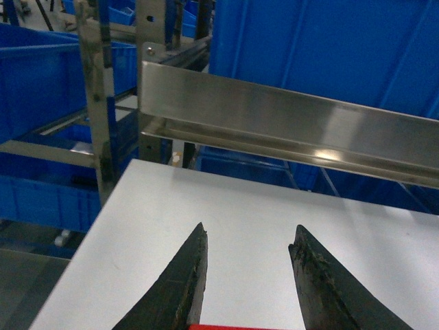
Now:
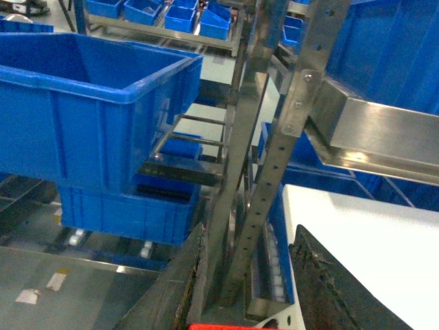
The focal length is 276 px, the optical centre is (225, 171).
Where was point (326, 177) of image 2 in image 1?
[256, 167]
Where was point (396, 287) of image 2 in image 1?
hidden
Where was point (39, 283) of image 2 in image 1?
out of view
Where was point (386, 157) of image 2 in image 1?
[208, 127]
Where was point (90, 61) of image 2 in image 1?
out of view
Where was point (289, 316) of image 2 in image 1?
hidden
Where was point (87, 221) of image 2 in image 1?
[1, 209]
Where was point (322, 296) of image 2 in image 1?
on the gripper
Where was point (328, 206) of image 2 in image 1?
[167, 181]
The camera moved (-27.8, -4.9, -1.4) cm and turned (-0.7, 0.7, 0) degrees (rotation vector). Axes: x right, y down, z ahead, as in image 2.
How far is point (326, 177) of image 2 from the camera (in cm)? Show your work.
In image 1: (256, 167)
Lens distortion: small
Corrected for the turn = (256, 167) rotated by (0.7, -0.7, 0) degrees = (253, 164)
Shift in x = 253 − 326 = -73 px
Pixels from centre = 253 − 225 = 28 px
Depth = (focal length × move right − pixels from centre × move ahead) ÷ shift = (276 × (-27.8) − 28 × (-1.4)) ÷ (-73) = (-7672.8 − (-39.2)) ÷ (-73) = -7633.6 ÷ (-73) = 104.6 cm
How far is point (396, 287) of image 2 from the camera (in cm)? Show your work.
In image 1: hidden, so can't triangulate
Estimated depth ≈ 37.1 cm
